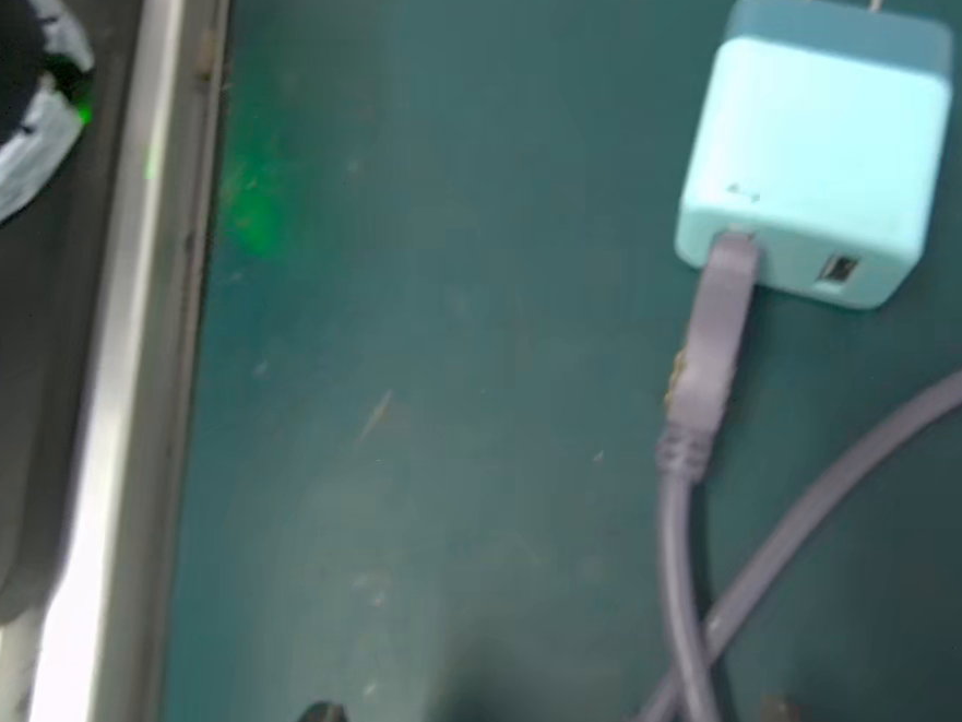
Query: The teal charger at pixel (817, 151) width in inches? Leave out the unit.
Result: 1.6
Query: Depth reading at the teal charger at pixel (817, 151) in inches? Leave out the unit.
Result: 4.9
